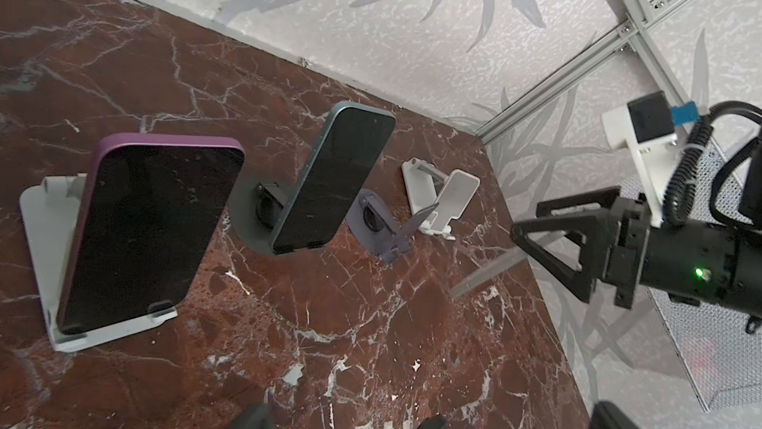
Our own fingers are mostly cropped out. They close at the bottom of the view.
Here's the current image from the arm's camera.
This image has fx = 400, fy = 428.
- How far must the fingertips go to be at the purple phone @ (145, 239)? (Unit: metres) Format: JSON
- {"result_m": 0.213}
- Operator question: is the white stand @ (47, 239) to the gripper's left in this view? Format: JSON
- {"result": true}
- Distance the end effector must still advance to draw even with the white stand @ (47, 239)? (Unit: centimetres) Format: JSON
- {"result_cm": 16.5}
